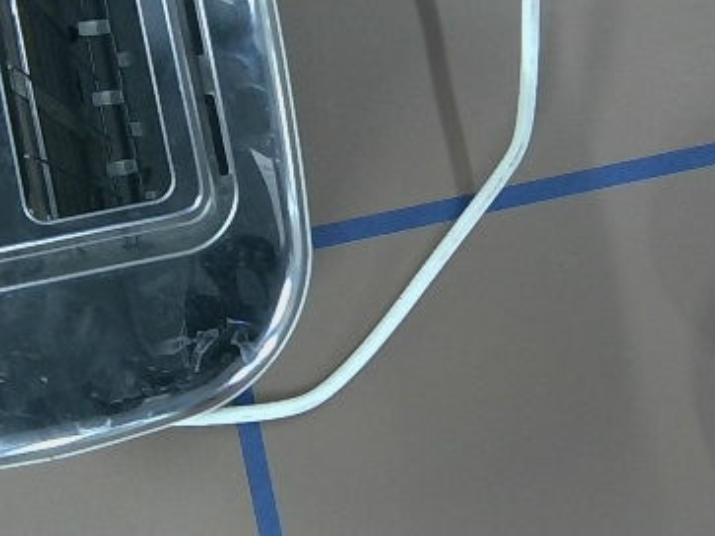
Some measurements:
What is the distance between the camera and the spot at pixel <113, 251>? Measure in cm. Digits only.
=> 22.6
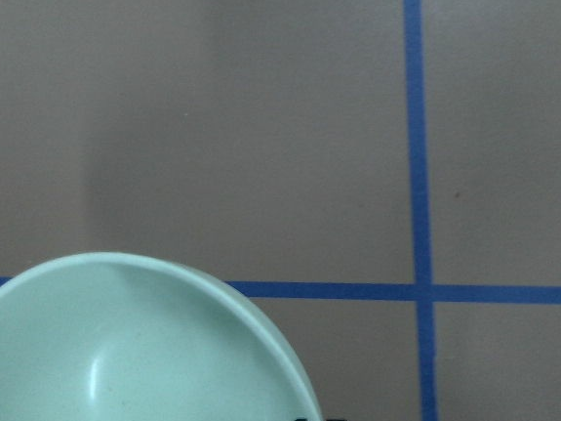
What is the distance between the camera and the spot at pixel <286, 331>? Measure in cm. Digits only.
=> 27.6
